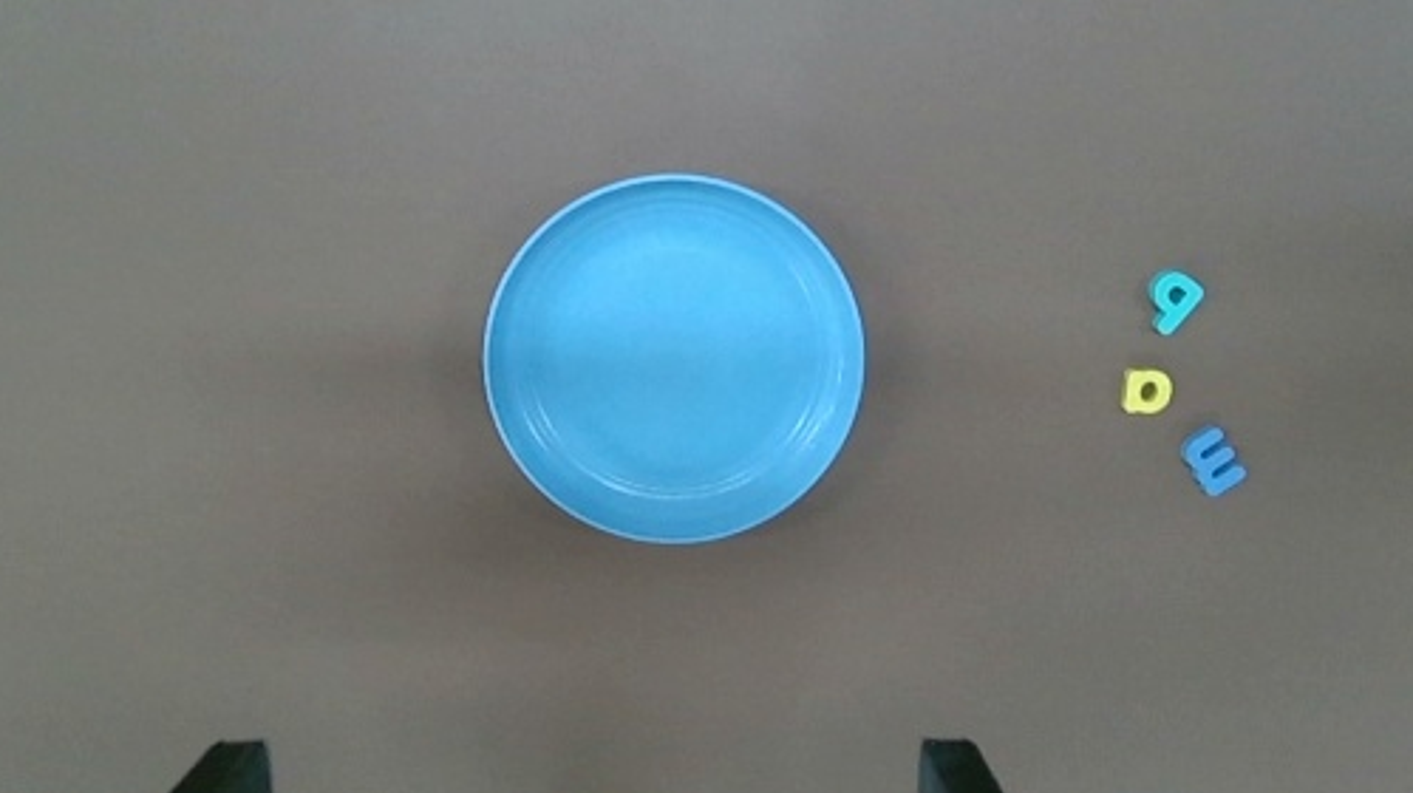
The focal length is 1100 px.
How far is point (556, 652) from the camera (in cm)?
63.6
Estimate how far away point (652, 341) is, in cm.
58.9
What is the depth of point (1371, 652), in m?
0.647
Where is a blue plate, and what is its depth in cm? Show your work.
Position in the image: (675, 324)
Edges: (485, 359), (862, 359)
Size in pixels = 862 - 485 = 377 px
Physical size ≈ 19.6 cm
Depth = focal length × physical size / size in pixels = 1100 × 19.6 / 377 = 57.2 cm
